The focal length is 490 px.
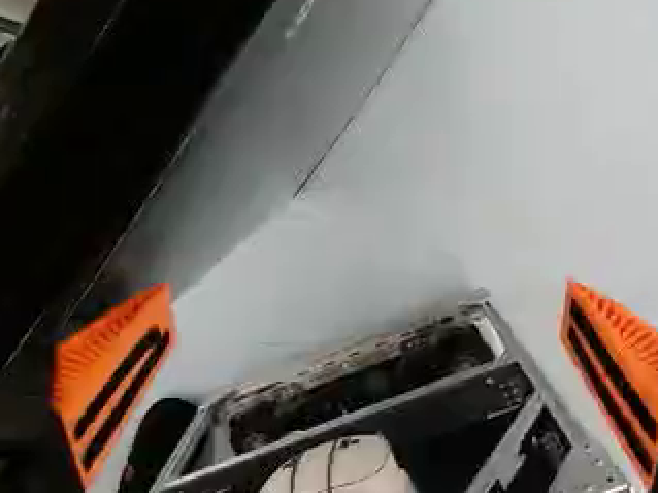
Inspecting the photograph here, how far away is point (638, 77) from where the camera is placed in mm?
818

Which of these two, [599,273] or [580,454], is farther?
[599,273]

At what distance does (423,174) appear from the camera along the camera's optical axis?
0.893m

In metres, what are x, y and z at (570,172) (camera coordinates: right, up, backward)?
(0.442, 0.136, -0.866)

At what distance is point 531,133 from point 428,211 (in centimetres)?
23.5

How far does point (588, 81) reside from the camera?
2.715ft

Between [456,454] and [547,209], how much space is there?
482 mm

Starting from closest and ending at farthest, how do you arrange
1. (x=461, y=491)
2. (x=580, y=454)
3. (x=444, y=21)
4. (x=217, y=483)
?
(x=580, y=454)
(x=461, y=491)
(x=217, y=483)
(x=444, y=21)

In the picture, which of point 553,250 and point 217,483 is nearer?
point 217,483

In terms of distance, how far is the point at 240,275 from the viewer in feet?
3.173

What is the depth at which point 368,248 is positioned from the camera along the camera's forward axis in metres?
0.933

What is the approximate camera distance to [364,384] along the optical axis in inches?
35.52

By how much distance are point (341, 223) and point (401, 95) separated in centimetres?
26.1

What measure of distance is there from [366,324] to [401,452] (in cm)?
33.0

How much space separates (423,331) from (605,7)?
2.160 ft

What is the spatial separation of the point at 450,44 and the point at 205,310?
0.678 m

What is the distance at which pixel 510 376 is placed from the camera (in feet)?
2.057

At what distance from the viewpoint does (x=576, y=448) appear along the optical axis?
1.496 ft

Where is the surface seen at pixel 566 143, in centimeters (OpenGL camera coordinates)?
(43.2, 18.7, -85.5)

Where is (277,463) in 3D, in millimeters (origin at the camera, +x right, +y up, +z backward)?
(-64, -275, -677)

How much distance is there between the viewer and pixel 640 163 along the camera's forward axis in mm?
851

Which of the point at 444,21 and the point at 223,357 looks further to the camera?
the point at 223,357

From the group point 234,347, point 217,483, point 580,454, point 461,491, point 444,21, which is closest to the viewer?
point 580,454
